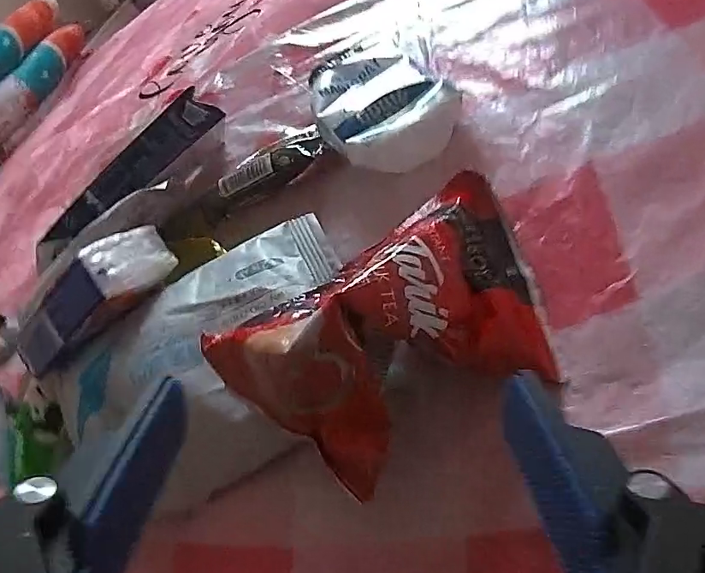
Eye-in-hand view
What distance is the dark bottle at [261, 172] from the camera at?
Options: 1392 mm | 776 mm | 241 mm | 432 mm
241 mm
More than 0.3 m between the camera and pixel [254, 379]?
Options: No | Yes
No
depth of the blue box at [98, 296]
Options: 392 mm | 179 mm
179 mm
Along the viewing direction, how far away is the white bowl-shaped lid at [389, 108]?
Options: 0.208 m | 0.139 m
0.208 m
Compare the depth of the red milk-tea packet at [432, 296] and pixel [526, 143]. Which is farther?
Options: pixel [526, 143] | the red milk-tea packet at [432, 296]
pixel [526, 143]
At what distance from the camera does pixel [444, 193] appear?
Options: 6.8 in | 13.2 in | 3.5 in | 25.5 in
6.8 in
